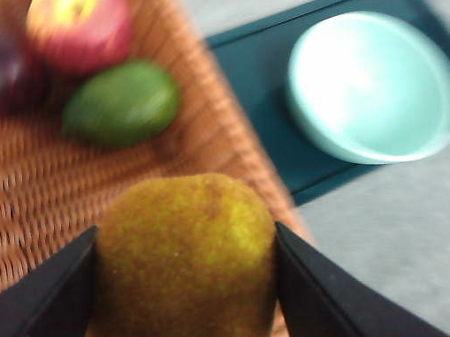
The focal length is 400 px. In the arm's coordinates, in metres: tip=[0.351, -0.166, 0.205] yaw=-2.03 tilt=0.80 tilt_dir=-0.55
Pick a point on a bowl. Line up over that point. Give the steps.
Bowl: at (373, 88)
Spot straight below the gripper: (190, 236)
Gap right in the picture ≈ 0.176 m
Gap up in the picture ≈ 0.163 m
Picture right, in the arm's axes = (cos(yaw), sin(yaw)) = (cos(-2.03), sin(-2.03)) = (-0.443, -0.896)
Picture up, in the arm's axes = (-sin(yaw), cos(yaw)) = (0.896, -0.443)
Move = gap right × picture right + gap up × picture up = 0.176 × (-0.443, -0.896) + 0.163 × (0.896, -0.443) = (0.068, -0.230) m
Goal = tip + move = (0.351, -0.166) + (0.068, -0.230) = (0.419, -0.396) m
Length of the move = √(0.068² + (-0.230)²) = 0.240 m
Lined up to begin with (within 0.02 m)? 0.240 ≥ 0.02, so no
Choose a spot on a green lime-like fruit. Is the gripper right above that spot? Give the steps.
Green lime-like fruit: at (128, 103)
Spot straight below the gripper: (190, 236)
Gap right in the picture ≈ -0.029 m
Gap up in the picture ≈ 0.107 m
Picture right, in the arm's axes = (cos(yaw), sin(yaw)) = (cos(-2.03), sin(-2.03)) = (-0.443, -0.896)
Picture up, in the arm's axes = (-sin(yaw), cos(yaw)) = (0.896, -0.443)
Move = gap right × picture right + gap up × picture up = -0.029 × (-0.443, -0.896) + 0.107 × (0.896, -0.443) = (0.109, -0.021) m
Goal = tip + move = (0.351, -0.166) + (0.109, -0.021) = (0.460, -0.187) m
Length of the move = √(0.109² + (-0.021)²) = 0.111 m
Lined up (within 0.02 m)? 0.111 ≥ 0.02, so no
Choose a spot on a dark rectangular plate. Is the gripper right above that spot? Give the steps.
Dark rectangular plate: at (252, 51)
Spot straight below the gripper: (190, 236)
Gap right in the picture ≈ 0.072 m
Gap up in the picture ≈ 0.196 m
Picture right, in the arm's axes = (cos(yaw), sin(yaw)) = (cos(-2.03), sin(-2.03)) = (-0.443, -0.896)
Picture up, in the arm's axes = (-sin(yaw), cos(yaw)) = (0.896, -0.443)
Move = gap right × picture right + gap up × picture up = 0.072 × (-0.443, -0.896) + 0.196 × (0.896, -0.443) = (0.144, -0.151) m
Goal = tip + move = (0.351, -0.166) + (0.144, -0.151) = (0.495, -0.317) m
Length of the move = √(0.144² + (-0.151)²) = 0.209 m
Lined up (within 0.02 m)? 0.209 ≥ 0.02, so no
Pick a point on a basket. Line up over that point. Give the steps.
Basket: at (6, 190)
Spot straight below the gripper: (190, 236)
Gap right in the picture ≈ -0.111 m
Gap up in the picture ≈ 0.062 m
Picture right, in the arm's axes = (cos(yaw), sin(yaw)) = (cos(-2.03), sin(-2.03)) = (-0.443, -0.896)
Picture up, in the arm's axes = (-sin(yaw), cos(yaw)) = (0.896, -0.443)
Move = gap right × picture right + gap up × picture up = -0.111 × (-0.443, -0.896) + 0.062 × (0.896, -0.443) = (0.105, 0.072) m
Goal = tip + move = (0.351, -0.166) + (0.105, 0.072) = (0.456, -0.094) m
Length of the move = √(0.105² + 0.072²) = 0.127 m
Lined up to begin with (within 0.02 m)? 0.127 ≥ 0.02, so no
